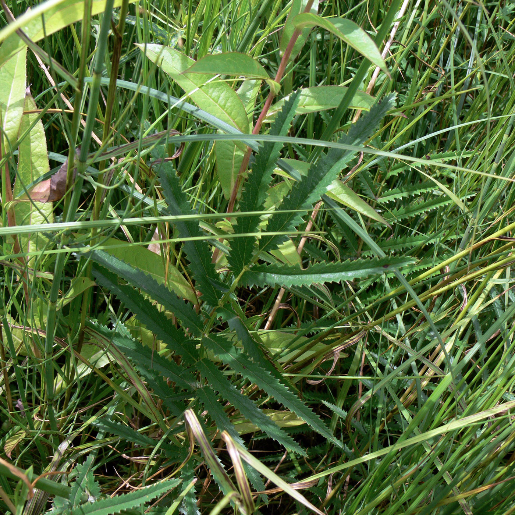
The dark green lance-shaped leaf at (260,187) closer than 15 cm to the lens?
no
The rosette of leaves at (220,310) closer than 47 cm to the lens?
yes
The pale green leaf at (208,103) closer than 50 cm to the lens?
yes
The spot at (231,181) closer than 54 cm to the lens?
yes
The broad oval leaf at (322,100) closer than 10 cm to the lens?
no
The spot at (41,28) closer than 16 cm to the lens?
no
